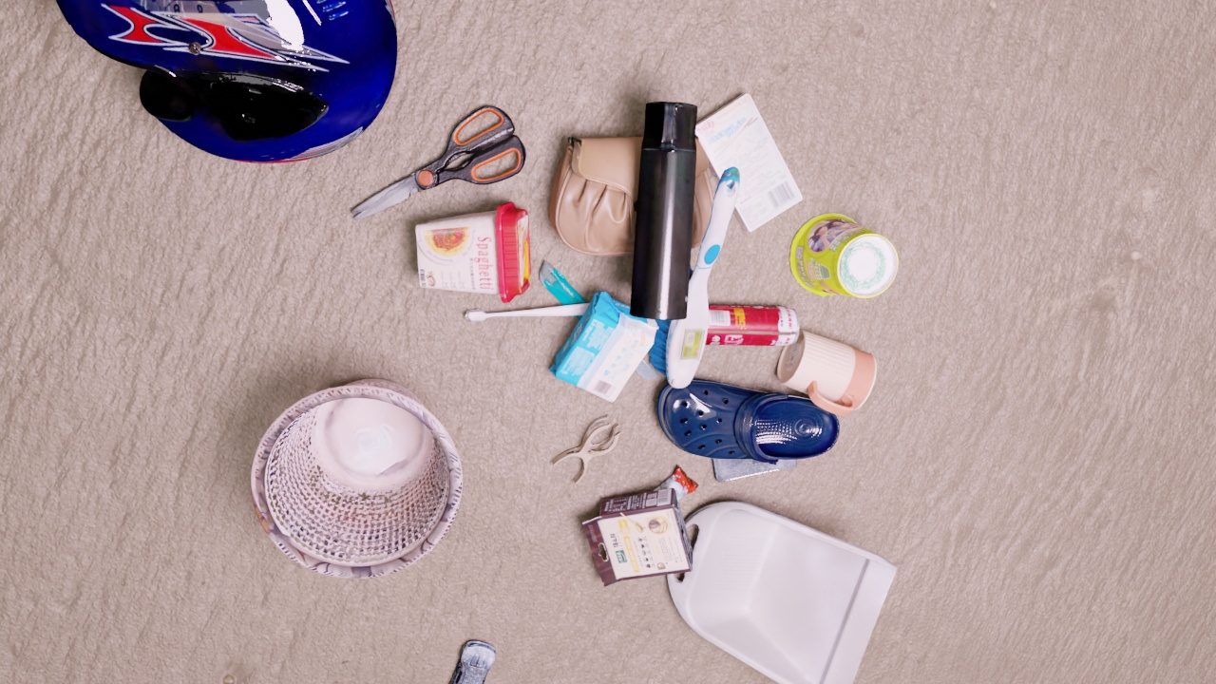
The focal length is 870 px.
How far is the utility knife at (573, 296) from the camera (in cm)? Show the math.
Edges: (543, 262), (663, 370)
Physical size across the line of sight ≈ 21.2 cm
Size in pixels = √((663 − 543)² + (370 − 262)²) = 161 px
Distance from the camera = focal length × physical size ÷ size in pixels = 870 × 21.2 ÷ 161 = 114.6 cm
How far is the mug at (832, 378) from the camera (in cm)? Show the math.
Edges: (781, 352), (872, 390)
Physical size across the line of sight ≈ 13.1 cm
Size in pixels = √((872 − 781)² + (390 − 352)²) = 99 px
Distance from the camera = focal length × physical size ÷ size in pixels = 870 × 13.1 ÷ 99 = 115.1 cm
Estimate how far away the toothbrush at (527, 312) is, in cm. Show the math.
Edges: (464, 317), (586, 309)
Physical size across the line of sight ≈ 15.8 cm
Size in pixels = √((586 − 464)² + (317 − 309)²) = 122 px
Distance from the camera = focal length × physical size ÷ size in pixels = 870 × 15.8 ÷ 122 = 112.7 cm
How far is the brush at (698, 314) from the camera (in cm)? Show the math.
Edges: (731, 167), (675, 388)
Physical size across the line of sight ≈ 27.8 cm
Size in pixels = √((731 − 675)² + (388 − 167)²) = 228 px
Distance from the camera = focal length × physical size ÷ size in pixels = 870 × 27.8 ÷ 228 = 106.1 cm
